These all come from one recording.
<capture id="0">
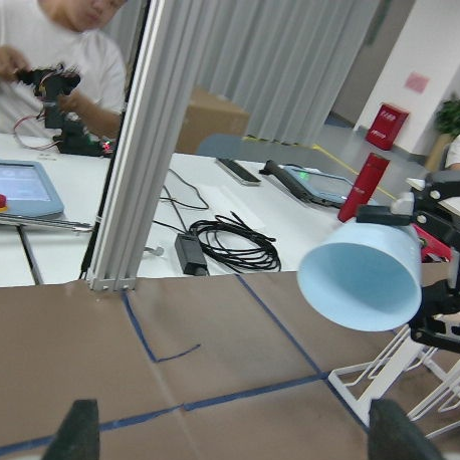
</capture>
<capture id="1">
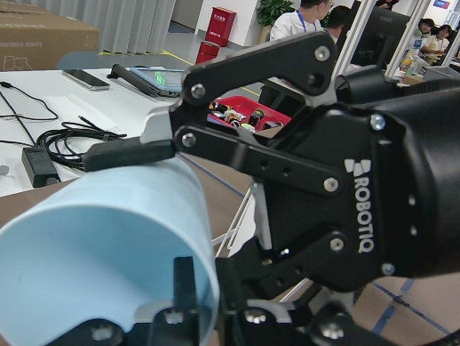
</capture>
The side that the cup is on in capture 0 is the right.
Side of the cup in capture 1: left.
